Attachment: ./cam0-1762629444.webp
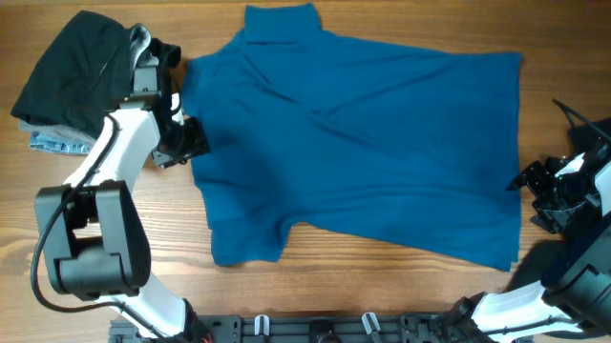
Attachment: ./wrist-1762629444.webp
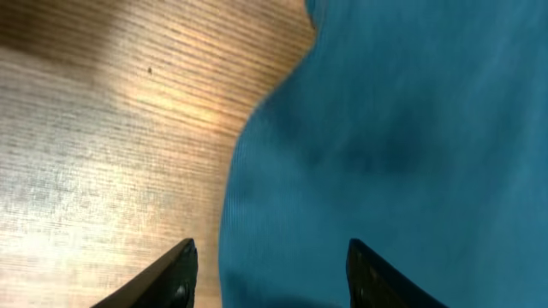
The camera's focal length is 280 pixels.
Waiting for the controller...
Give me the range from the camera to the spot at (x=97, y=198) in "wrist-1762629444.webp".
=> 12.1 cm
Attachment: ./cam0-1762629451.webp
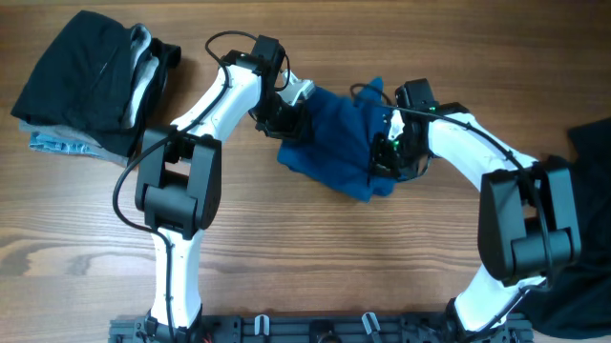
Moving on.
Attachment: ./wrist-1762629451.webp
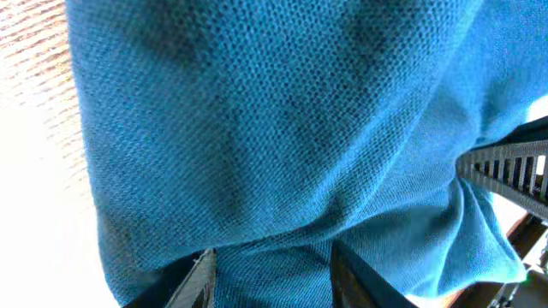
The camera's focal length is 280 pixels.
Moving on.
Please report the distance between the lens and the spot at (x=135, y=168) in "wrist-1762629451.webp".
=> 8.0 cm
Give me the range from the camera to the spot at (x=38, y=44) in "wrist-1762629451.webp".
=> 7.5 cm
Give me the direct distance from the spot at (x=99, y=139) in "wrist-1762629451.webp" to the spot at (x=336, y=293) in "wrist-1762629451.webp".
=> 8.3 cm
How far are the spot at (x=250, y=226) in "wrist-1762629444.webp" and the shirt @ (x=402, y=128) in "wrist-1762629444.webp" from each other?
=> 8.8 cm
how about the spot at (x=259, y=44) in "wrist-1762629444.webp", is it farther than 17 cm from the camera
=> no
